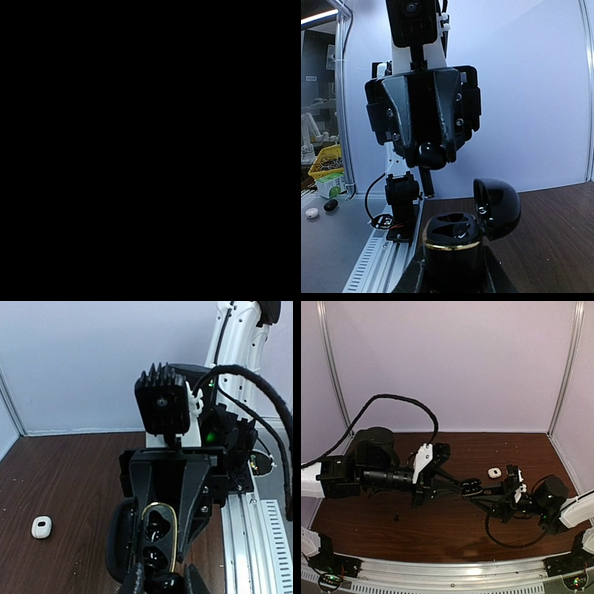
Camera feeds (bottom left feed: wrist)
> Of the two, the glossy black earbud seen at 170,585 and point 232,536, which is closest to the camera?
glossy black earbud seen at 170,585
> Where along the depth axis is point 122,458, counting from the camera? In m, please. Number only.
0.217
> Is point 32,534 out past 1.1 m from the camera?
no
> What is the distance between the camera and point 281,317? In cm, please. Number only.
46.9
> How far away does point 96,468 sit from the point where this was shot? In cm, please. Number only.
60.0
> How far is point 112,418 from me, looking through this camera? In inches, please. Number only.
30.0
